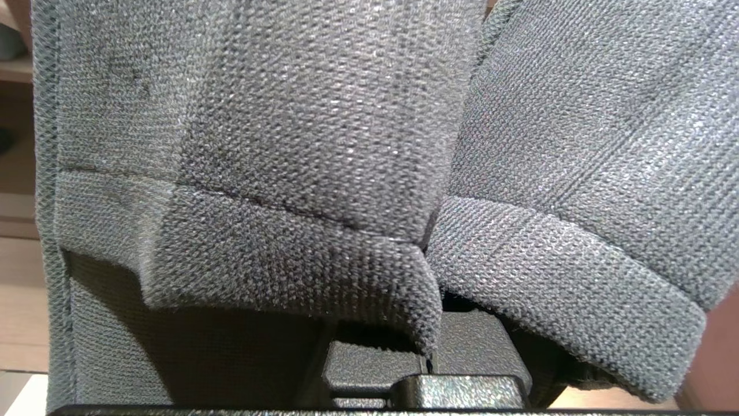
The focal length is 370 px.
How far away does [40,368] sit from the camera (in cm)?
68.1

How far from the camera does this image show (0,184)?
2.958ft

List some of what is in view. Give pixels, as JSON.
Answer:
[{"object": "slippers", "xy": [300, 150]}]

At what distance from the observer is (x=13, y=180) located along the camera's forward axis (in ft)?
3.015

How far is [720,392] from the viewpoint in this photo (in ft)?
2.206

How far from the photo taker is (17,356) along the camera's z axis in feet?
2.286

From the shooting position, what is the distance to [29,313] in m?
0.758

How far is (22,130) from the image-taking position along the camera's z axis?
105.6 cm

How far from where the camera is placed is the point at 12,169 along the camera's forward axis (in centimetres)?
94.5
